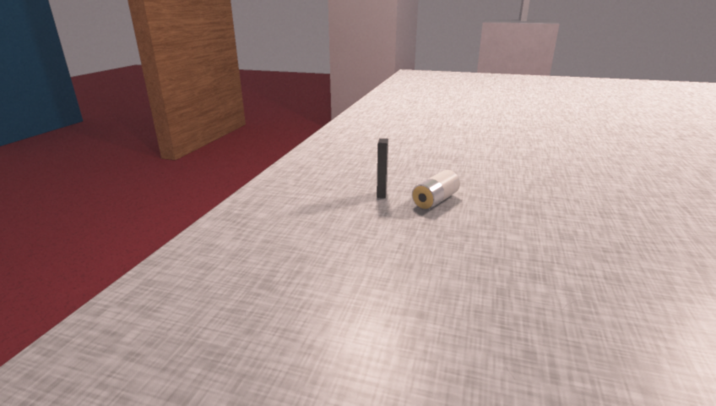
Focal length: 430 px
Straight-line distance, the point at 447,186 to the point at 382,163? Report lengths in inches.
2.7

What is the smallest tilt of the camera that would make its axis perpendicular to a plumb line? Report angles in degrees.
26

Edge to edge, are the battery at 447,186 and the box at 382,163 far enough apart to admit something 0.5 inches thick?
Yes.

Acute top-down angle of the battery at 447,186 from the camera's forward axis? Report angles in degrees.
41

